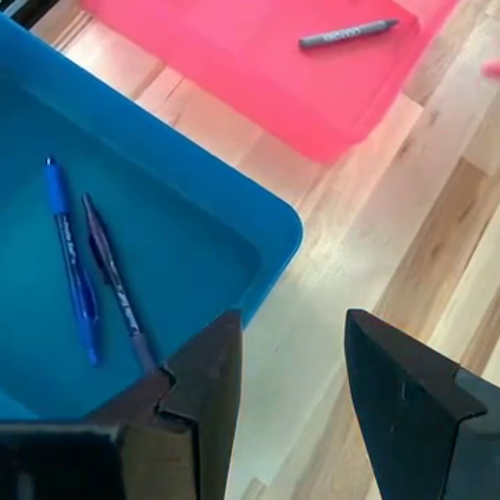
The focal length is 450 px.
If the blue pen at pixel (x=82, y=293) started tipping sideways toward the grey crayon, which side of the blue pen at pixel (x=82, y=293), right or left as the camera sees it, would need a brace?
[a] left [b] right
b

Would shifting the gripper to the right, as the camera sees it, shrink its sideways misalignment with the grey crayon?
[a] yes [b] no
a

Does a leftward nudge carry the black pen at pixel (x=100, y=249) away from the centre or toward the centre of the image?
[a] away from the centre [b] toward the centre
a

